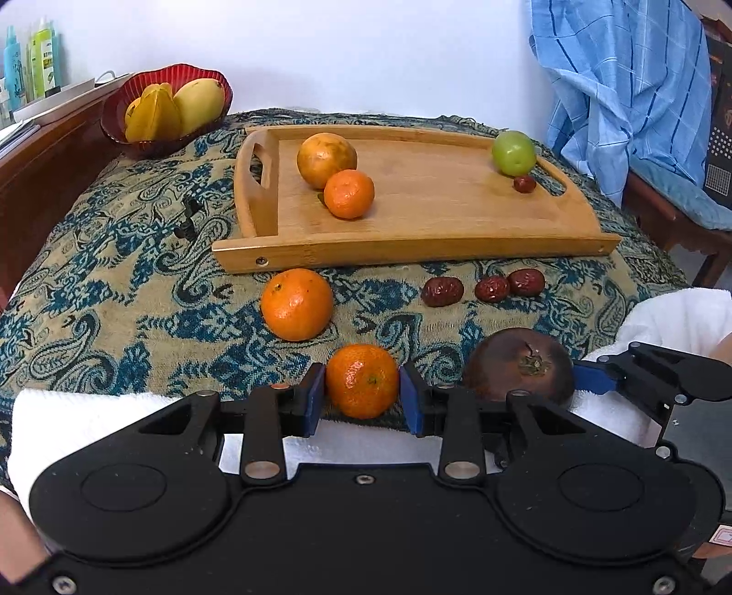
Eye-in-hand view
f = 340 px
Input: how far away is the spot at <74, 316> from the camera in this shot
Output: 7.4 inches
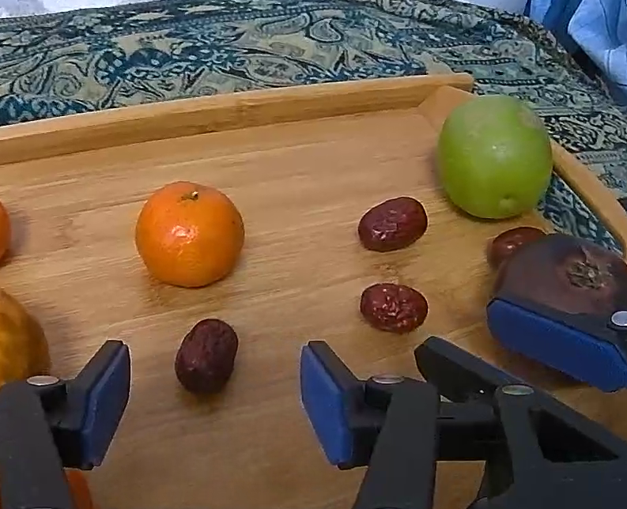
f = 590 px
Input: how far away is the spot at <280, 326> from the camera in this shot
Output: 8.9 inches
